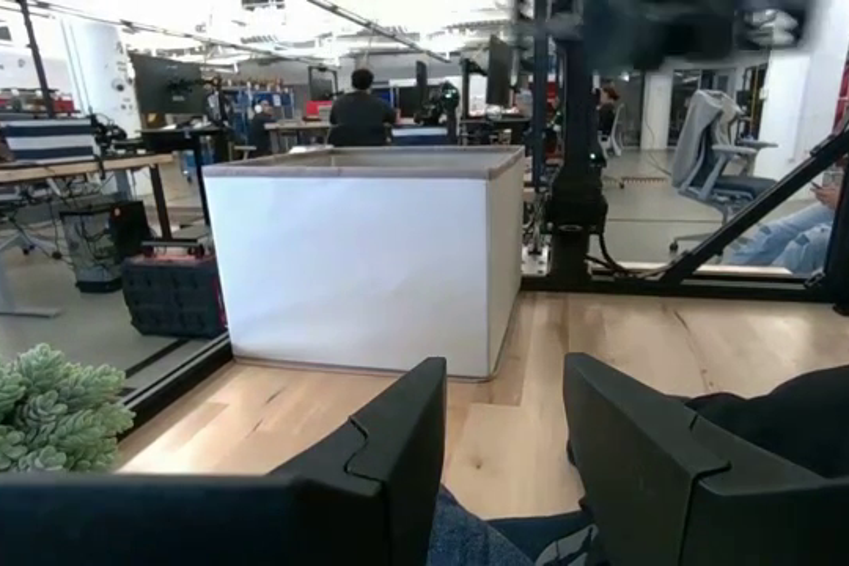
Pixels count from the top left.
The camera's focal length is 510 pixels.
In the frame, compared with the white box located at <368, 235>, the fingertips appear lower.
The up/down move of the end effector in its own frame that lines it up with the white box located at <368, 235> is 0.061 m down.
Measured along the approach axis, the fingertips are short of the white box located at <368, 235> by 0.368 m.
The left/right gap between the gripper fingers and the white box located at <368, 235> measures 0.098 m to the left.
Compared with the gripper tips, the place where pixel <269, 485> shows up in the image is lower.
